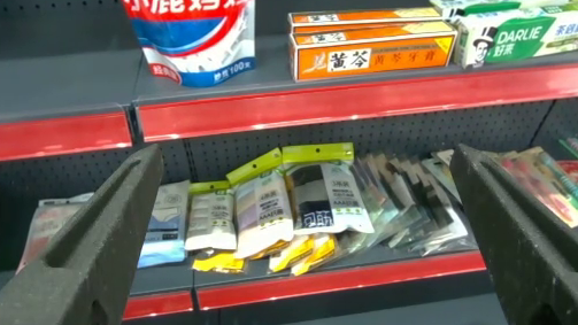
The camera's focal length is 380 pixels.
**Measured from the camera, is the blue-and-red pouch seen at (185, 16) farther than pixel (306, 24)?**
No.

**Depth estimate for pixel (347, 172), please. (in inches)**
I'd say 31.4 in.

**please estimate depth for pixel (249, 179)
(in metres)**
Around 0.816 m.

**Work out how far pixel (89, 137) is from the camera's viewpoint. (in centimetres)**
I'd say 41.1 cm.

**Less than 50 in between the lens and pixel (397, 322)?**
Yes.

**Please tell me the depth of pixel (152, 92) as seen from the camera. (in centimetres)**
Depth: 42.7 cm.

